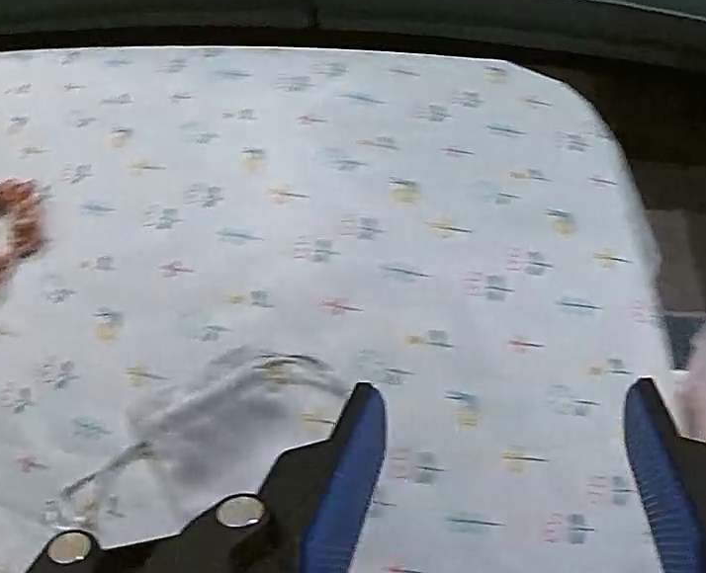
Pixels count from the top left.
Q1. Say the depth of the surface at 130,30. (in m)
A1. The surface at 130,30 sits about 0.824 meters away.

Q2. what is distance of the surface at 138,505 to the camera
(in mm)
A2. It's roughly 275 millimeters from the lens.

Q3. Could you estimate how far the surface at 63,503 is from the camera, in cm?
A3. Roughly 27.3 centimeters.

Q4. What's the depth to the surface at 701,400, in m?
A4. 0.283 meters, roughly.

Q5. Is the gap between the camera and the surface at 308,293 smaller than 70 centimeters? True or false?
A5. true

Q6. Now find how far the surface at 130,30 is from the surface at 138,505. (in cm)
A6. They're about 76.7 centimeters apart.

